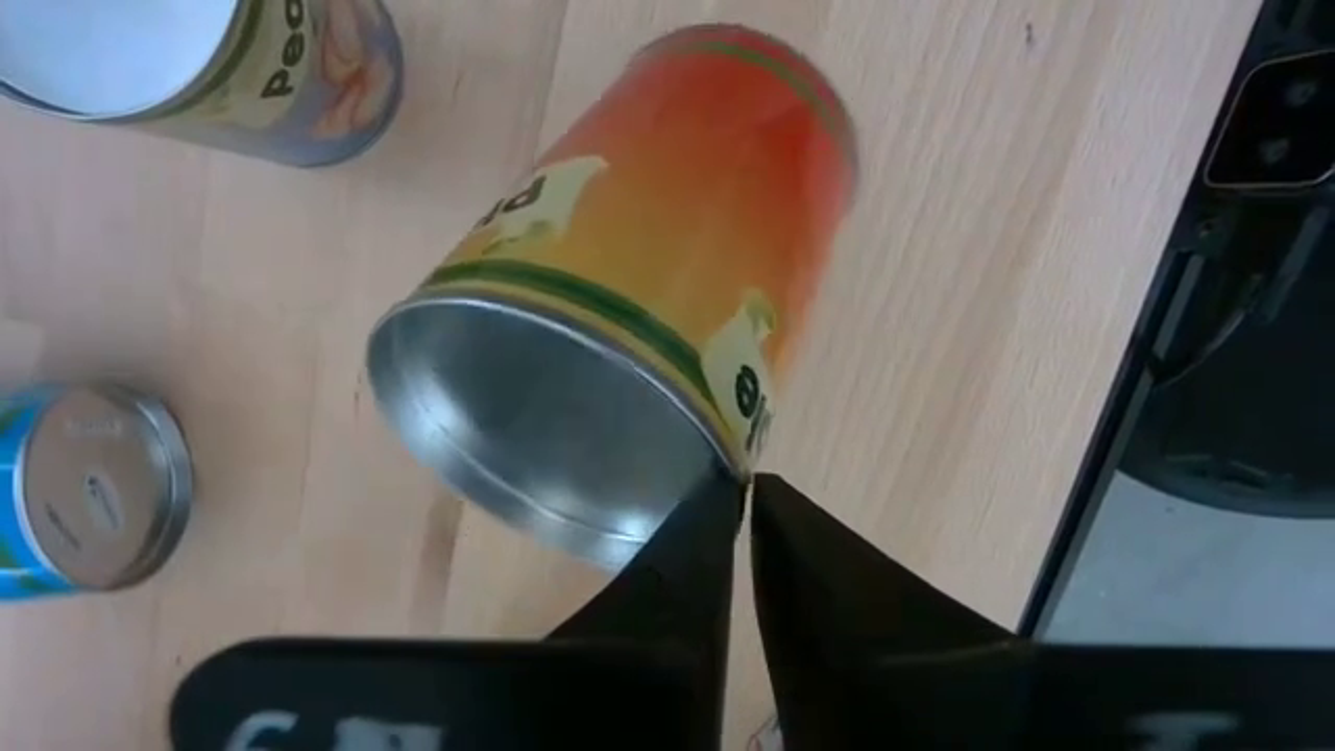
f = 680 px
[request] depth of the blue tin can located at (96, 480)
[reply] 21.0 cm
